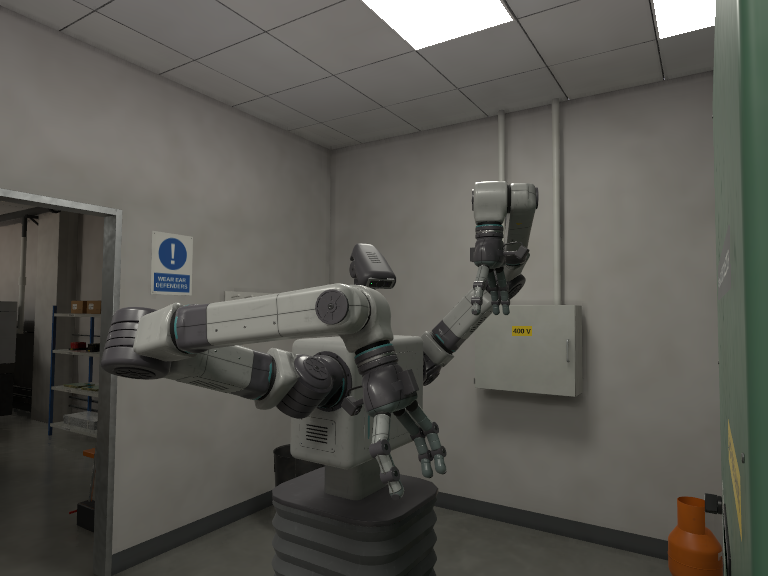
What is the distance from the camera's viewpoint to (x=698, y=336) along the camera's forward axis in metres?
3.159

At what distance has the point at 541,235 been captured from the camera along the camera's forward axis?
12.154 feet

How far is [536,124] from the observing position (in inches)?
148.01

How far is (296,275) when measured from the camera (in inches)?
171.61

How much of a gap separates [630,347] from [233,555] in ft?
9.493

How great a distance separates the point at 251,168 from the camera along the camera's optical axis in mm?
3948

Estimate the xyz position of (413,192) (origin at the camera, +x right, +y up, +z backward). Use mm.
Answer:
(249, 806, -4295)

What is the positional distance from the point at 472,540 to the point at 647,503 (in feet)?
3.792

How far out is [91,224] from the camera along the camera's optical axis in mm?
7008

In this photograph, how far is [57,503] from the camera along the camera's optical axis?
4067mm

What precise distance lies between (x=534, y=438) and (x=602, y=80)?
98.10 inches

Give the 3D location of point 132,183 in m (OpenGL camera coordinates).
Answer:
(-1.544, 0.641, -3.123)

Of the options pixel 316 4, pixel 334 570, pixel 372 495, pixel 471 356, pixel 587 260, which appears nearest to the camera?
pixel 334 570

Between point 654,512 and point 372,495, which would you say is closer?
point 372,495

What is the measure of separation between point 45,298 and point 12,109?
17.824ft

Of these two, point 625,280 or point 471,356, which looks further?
point 471,356

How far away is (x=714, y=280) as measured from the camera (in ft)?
10.260

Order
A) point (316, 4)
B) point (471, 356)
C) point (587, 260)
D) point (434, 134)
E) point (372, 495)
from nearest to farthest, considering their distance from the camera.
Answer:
point (372, 495)
point (316, 4)
point (587, 260)
point (471, 356)
point (434, 134)

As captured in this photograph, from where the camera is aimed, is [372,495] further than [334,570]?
Yes

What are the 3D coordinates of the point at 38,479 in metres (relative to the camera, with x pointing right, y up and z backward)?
(-3.150, -1.746, -4.638)

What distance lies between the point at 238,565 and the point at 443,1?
3358 millimetres

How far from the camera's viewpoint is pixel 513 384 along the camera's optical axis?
353.7cm

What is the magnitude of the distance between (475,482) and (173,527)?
215.2 cm
